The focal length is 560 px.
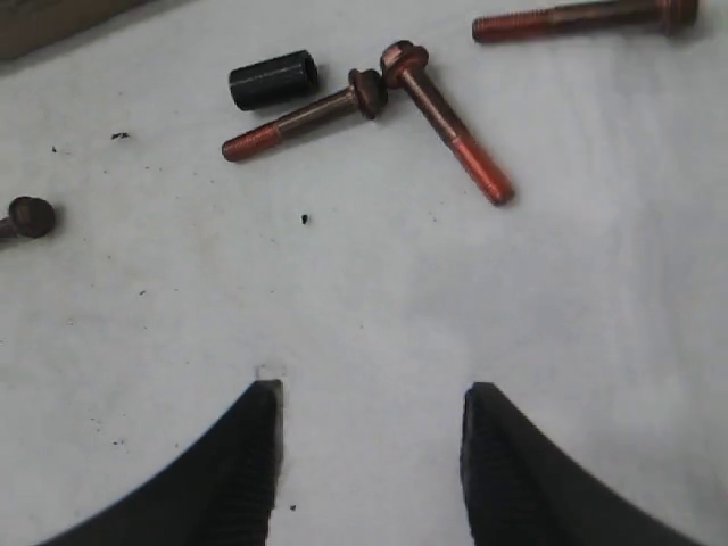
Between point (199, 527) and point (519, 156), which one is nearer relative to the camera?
point (199, 527)

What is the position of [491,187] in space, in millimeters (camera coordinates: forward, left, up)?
(187, -42, 20)

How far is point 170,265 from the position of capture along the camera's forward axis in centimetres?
23.6

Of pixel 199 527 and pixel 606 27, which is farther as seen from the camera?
pixel 606 27

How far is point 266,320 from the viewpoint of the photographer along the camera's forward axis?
215mm

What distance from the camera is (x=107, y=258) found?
24.8cm

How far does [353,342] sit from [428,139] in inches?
3.18

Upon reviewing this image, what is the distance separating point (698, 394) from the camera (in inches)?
6.34

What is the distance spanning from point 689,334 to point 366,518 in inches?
4.66

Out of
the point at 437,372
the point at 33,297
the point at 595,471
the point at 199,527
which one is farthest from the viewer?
the point at 33,297

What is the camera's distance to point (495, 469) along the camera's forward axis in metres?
0.08

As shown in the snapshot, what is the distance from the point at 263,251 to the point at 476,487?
0.492 ft

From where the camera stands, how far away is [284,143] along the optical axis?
22.8 cm

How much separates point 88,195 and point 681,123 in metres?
0.25

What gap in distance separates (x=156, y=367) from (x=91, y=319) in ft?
0.14

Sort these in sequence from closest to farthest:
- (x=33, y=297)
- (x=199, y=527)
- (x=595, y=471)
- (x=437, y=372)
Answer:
(x=199, y=527)
(x=595, y=471)
(x=437, y=372)
(x=33, y=297)

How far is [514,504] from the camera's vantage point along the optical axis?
0.07 metres

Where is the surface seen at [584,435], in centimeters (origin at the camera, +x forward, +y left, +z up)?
(16.9, -6.5, -5.7)

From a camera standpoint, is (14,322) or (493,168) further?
(14,322)

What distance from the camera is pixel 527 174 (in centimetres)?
19.2

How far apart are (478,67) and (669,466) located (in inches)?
5.74

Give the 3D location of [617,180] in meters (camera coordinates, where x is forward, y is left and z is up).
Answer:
(0.181, -0.081, 0.022)

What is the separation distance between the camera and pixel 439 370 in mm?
188
